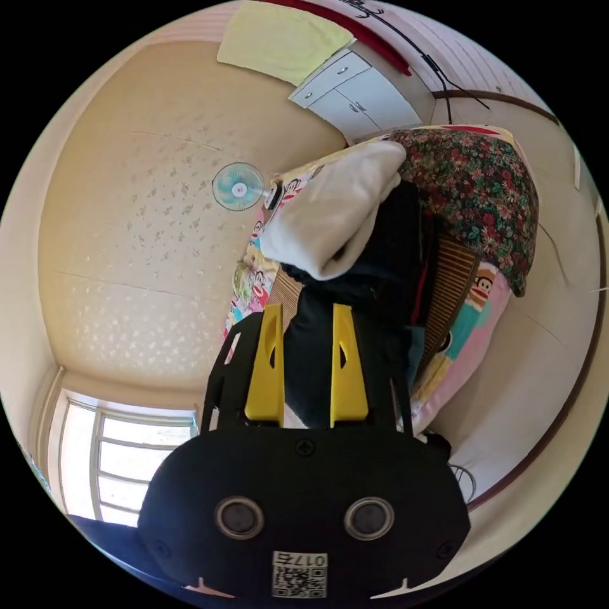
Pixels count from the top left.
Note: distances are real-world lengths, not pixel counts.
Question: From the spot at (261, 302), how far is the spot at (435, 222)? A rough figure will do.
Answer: ~1171 millimeters

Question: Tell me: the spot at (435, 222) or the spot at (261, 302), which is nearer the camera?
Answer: The spot at (435, 222)

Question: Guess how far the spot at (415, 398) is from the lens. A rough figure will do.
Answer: ~402 millimeters

